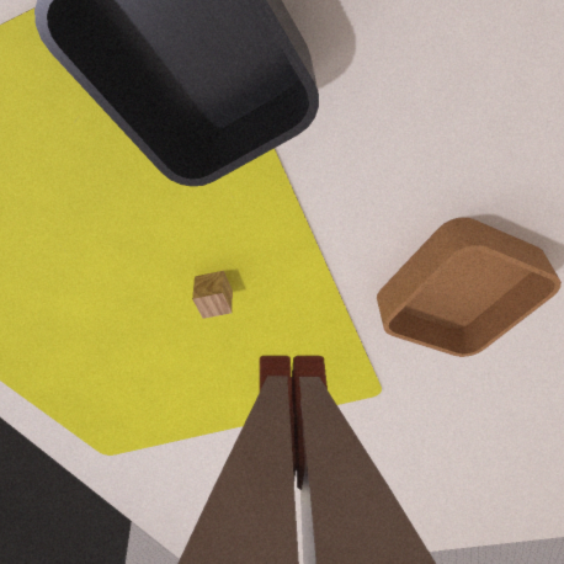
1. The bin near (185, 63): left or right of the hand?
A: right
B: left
B
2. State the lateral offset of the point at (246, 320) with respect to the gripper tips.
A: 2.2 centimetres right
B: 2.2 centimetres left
B
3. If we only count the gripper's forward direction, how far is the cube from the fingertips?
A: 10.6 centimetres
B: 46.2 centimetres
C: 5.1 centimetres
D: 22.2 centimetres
D
